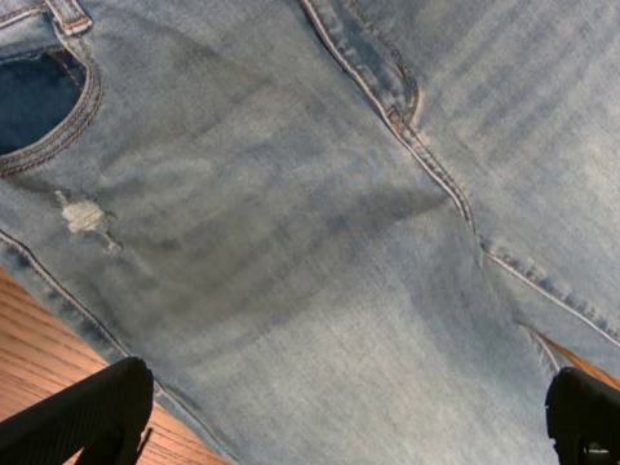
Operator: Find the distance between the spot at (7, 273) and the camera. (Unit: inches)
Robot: 9.5 in.
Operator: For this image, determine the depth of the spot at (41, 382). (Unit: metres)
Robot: About 0.252 m.
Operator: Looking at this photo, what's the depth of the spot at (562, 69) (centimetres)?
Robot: 25.2 cm from the camera.
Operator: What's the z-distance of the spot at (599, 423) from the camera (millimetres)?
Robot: 72 mm, roughly.
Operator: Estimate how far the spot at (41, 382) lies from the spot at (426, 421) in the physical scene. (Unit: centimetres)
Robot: approx 23.8 cm
